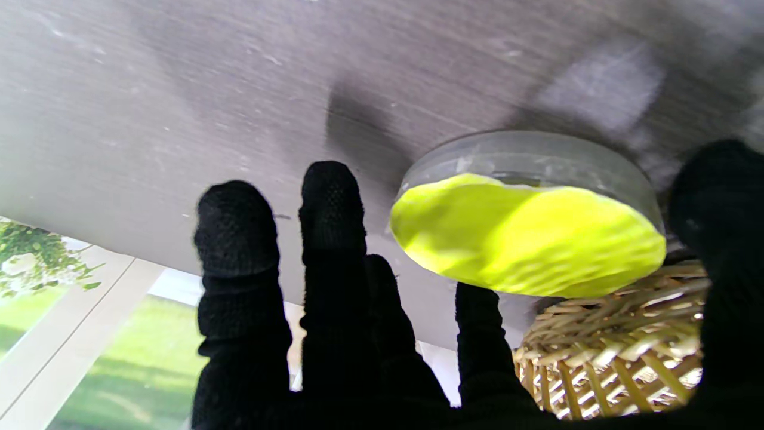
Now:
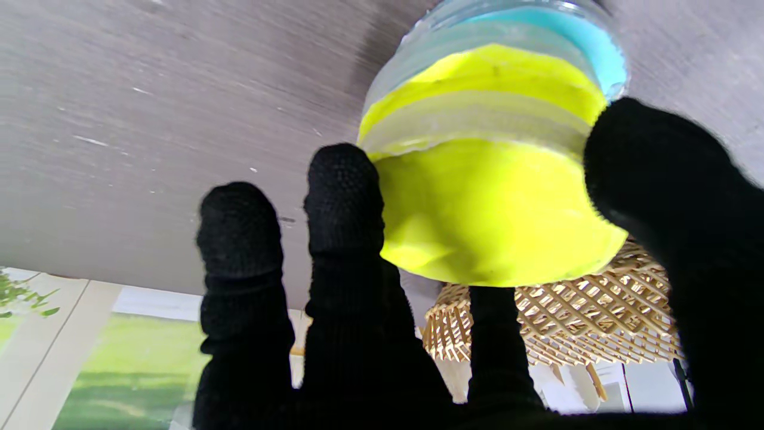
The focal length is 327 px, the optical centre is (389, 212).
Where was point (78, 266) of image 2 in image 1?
[104, 237]
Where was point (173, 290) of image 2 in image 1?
hidden
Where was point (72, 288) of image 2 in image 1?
[118, 264]
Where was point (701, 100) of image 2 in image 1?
out of view
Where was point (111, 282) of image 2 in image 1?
[149, 261]
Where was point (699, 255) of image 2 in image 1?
on the gripper
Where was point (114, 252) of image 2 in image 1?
[109, 216]
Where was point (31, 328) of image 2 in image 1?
[70, 300]
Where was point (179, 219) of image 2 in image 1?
[107, 150]
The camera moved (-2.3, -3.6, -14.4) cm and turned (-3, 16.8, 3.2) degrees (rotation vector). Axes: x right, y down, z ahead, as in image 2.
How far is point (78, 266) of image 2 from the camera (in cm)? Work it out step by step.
In image 1: (104, 237)
Lens distortion: small
With the camera's turn undone = (104, 237) rotated by (3, -16.8, -3.2) degrees = (-127, 252)
Parallax in x = -127 - 78 = -205 px
Pixels from centre = -127 - 389 = -516 px
Depth = (focal length · move right - pixels from centre · move ahead) / parallax = (327 · (-2.3) - (-516) · (-14.4)) / (-205) = (-752.1 - 7430.4) / (-205) = -8182.5 / (-205) = 39.9 cm
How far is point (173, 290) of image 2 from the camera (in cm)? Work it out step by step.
In image 1: hidden, so can't triangulate
Depth by eye ≈ 49.1 cm
